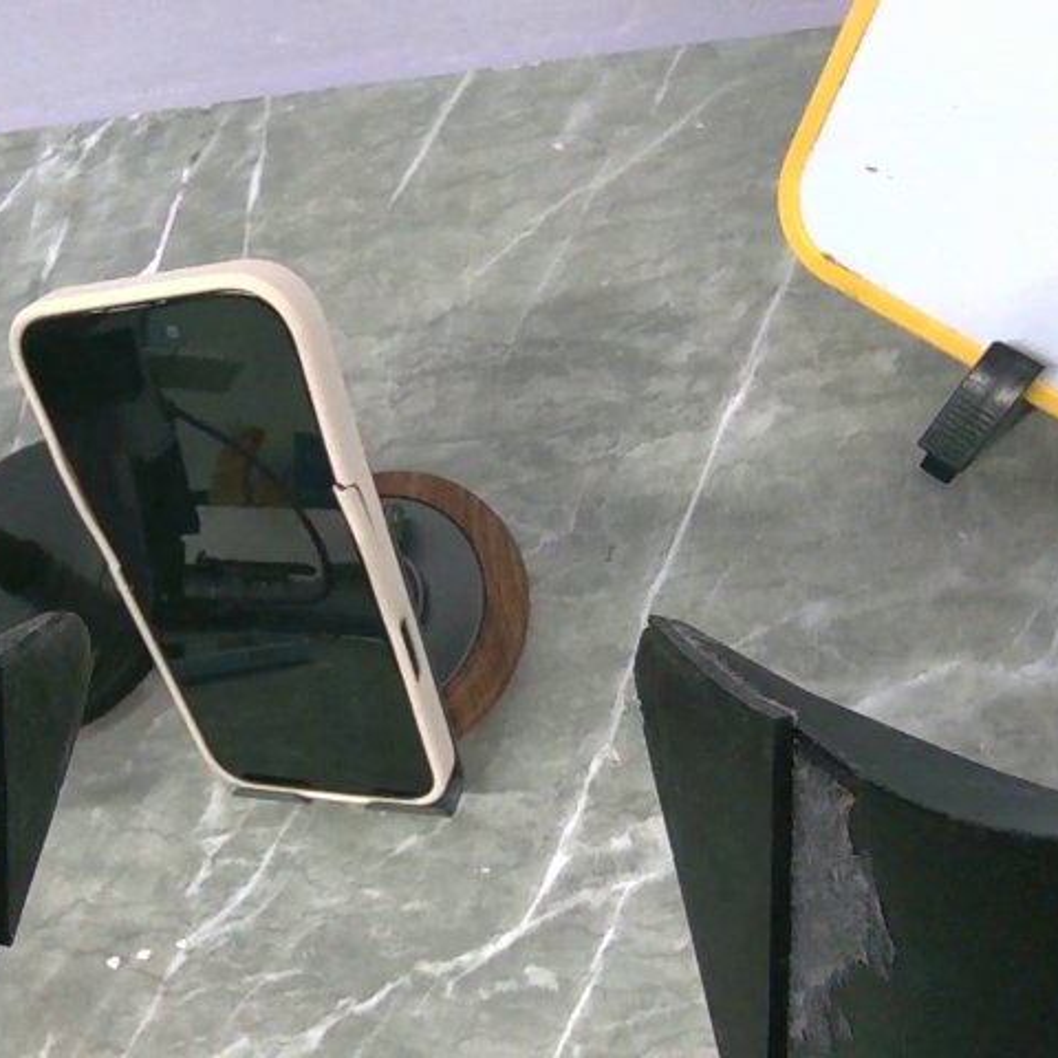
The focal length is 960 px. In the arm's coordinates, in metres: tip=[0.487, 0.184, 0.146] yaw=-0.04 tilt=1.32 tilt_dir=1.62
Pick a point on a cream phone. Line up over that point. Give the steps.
Cream phone: pixel (175, 364)
Going straight down, the gripper lands at: (543, 788)
Gap right in the image ≈ -0.048 m
Gap up in the image ≈ 0.070 m
Image right, in the arm's axes = (cos(yaw), sin(yaw)) = (cos(-0.04), sin(-0.04)) = (0.999, -0.040)
Image up, in the arm's axes = (-sin(yaw), cos(yaw)) = (0.040, 0.999)
Move = gap right * image right + gap up * image up = -0.048 * (0.999, -0.040) + 0.070 * (0.040, 0.999) = (-0.045, 0.072) m
Target = tip + move = (0.487, 0.184) + (-0.045, 0.072) = (0.442, 0.256) m
Distance to move = sqrt((-0.045)^2 + 0.072^2) = 0.085 m
Lined up already (within 0.02 m)? 0.085 >= 0.02, so no
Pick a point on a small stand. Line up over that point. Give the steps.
Small stand: pixel (986, 406)
Going straight down, the gripper lands at: (543, 788)
Gap right in the image ≈ 0.122 m
Gap up in the image ≈ 0.079 m
Image right, in the arm's axes = (cos(yaw), sin(yaw)) = (cos(-0.04), sin(-0.04)) = (0.999, -0.040)
Image up, in the arm's axes = (-sin(yaw), cos(yaw)) = (0.040, 0.999)
Move = gap right * image right + gap up * image up = 0.122 * (0.999, -0.040) + 0.079 * (0.040, 0.999) = (0.125, 0.074) m
Target = tip + move = (0.487, 0.184) + (0.125, 0.074) = (0.612, 0.258) m
Distance to move = sqrt(0.125^2 + 0.074^2) = 0.145 m
Lined up already (within 0.02 m)? 0.145 >= 0.02, so no
